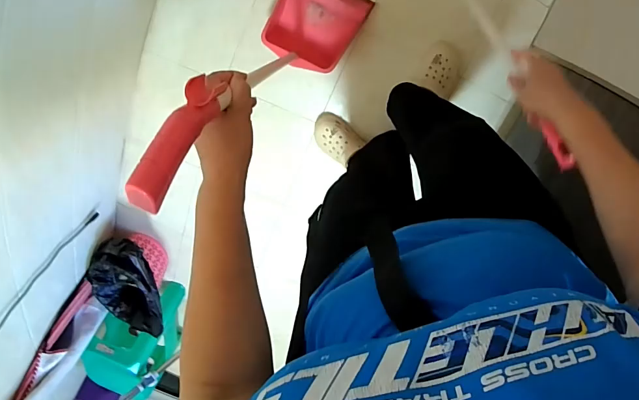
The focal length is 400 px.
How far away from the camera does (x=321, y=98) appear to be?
109.8 centimetres

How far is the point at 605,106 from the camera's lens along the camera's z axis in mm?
612

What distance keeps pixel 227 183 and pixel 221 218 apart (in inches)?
1.25

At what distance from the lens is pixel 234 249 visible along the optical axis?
1.165 ft

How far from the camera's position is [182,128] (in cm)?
27.6

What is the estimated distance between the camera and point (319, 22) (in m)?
0.976

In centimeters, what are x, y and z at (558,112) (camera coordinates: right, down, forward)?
(24.8, -8.8, 35.6)

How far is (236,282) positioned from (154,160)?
0.456 feet

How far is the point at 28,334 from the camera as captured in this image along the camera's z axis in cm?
91.3

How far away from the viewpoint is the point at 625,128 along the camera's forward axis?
0.542 m

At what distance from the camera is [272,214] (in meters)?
1.285

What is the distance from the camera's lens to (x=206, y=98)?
0.960 feet

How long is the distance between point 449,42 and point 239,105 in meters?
0.753

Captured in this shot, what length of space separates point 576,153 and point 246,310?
1.149ft

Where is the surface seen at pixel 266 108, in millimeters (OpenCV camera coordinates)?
(-163, -273, 1179)

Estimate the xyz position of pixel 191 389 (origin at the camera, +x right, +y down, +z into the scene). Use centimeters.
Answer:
(-11.0, 15.9, 29.8)
